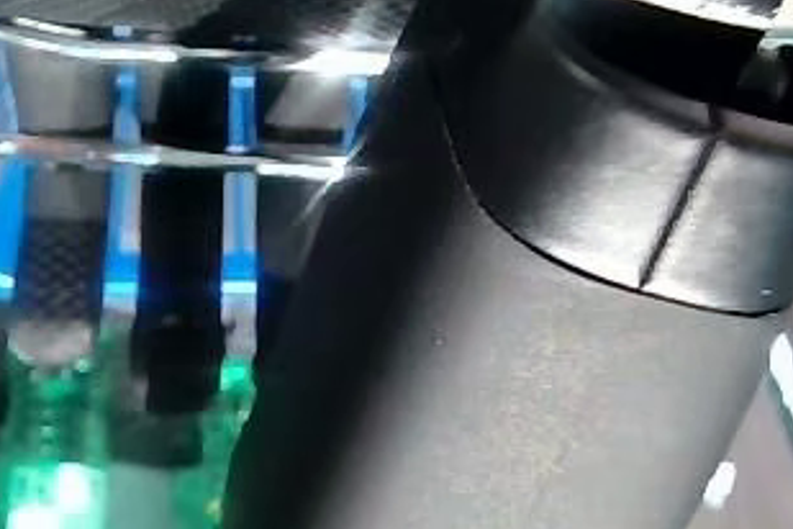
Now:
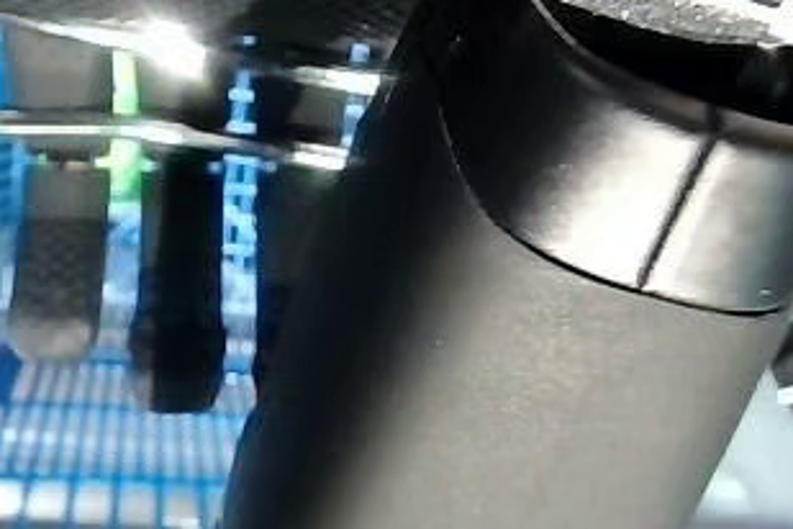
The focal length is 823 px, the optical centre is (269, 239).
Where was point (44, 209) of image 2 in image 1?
moved
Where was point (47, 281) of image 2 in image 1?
moved
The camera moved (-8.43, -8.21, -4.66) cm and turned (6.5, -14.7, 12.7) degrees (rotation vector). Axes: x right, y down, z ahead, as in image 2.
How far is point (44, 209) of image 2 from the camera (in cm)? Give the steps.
Match in image 1: it moved, so can't triangulate
Estimated depth: about 18.5 cm
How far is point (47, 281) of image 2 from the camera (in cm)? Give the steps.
Match in image 1: it moved, so can't triangulate
Estimated depth: about 18.4 cm
